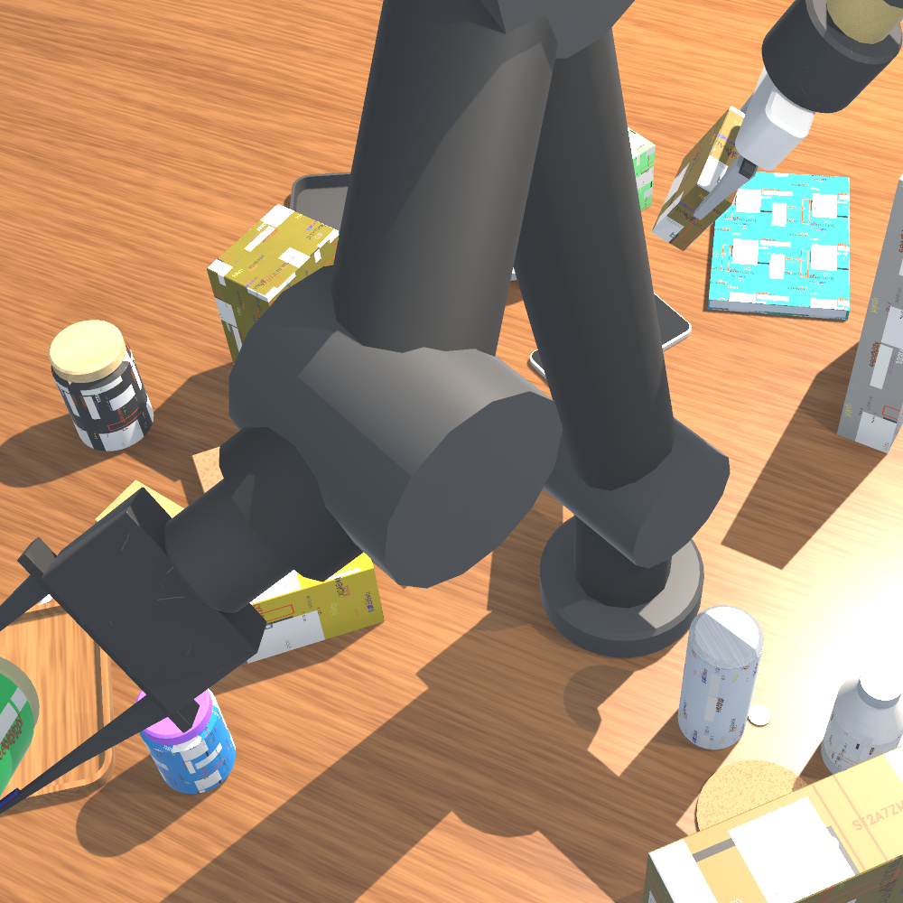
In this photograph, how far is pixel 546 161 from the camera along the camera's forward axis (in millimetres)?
680

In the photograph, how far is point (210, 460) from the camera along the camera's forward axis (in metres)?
1.243

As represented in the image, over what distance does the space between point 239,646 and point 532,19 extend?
0.310 meters

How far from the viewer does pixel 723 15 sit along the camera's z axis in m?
1.662

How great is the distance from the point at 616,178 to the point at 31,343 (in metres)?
0.851

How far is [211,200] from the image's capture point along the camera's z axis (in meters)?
1.509

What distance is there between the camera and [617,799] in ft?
3.404

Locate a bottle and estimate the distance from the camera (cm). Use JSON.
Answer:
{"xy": [864, 718], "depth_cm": 96.9}

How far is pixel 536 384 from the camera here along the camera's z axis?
1307mm

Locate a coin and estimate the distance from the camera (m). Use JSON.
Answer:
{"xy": [759, 715], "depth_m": 1.071}

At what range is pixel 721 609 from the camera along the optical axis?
98.1 cm

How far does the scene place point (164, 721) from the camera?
996mm

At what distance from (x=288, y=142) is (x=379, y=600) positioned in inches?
26.18

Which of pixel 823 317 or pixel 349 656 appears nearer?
pixel 349 656

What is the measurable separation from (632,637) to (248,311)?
0.437 metres

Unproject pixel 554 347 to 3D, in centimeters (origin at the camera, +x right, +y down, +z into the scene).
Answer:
(6.3, -6.4, 83.1)

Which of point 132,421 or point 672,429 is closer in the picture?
point 672,429

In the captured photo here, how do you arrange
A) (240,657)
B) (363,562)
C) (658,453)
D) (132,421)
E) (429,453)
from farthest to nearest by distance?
1. (132,421)
2. (363,562)
3. (658,453)
4. (240,657)
5. (429,453)

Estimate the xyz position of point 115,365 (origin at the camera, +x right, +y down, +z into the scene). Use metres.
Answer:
(-0.302, -0.077, 1.215)
